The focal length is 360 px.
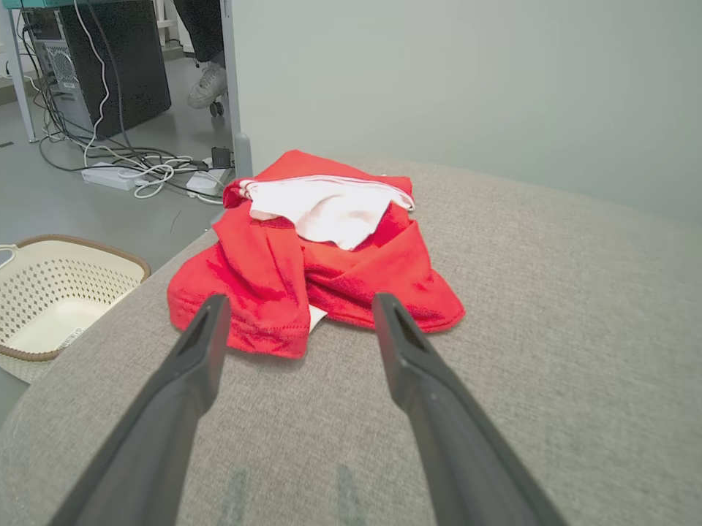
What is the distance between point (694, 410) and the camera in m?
0.19

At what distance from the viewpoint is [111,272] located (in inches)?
21.23

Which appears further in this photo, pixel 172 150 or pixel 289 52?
pixel 172 150

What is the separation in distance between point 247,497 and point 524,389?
0.477 ft

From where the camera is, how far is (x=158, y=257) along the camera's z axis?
0.75 m

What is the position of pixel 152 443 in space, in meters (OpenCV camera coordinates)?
(-0.034, 0.031, 0.057)

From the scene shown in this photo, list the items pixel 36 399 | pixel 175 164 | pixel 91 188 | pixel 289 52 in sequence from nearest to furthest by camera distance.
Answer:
pixel 36 399 < pixel 289 52 < pixel 91 188 < pixel 175 164

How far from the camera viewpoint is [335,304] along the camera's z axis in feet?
0.71

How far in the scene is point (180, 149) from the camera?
3.986ft

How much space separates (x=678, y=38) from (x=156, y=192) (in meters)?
1.08

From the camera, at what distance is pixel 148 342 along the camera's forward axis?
0.20 m

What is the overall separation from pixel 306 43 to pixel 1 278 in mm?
658

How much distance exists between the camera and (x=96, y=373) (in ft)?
0.61

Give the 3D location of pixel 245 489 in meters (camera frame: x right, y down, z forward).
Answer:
(-0.046, 0.099, 0.146)

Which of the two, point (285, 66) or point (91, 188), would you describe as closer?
point (285, 66)

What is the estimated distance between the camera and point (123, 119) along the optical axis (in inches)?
48.49

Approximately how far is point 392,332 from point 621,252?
0.989 ft

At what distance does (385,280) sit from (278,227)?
0.08m

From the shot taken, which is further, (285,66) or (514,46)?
(285,66)

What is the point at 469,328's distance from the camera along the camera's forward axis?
0.22 m

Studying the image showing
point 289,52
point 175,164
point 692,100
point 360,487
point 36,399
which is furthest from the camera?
point 175,164

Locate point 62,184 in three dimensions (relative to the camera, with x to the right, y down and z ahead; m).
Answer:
(-0.829, -0.230, 0.938)

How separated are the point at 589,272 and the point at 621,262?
0.04 meters
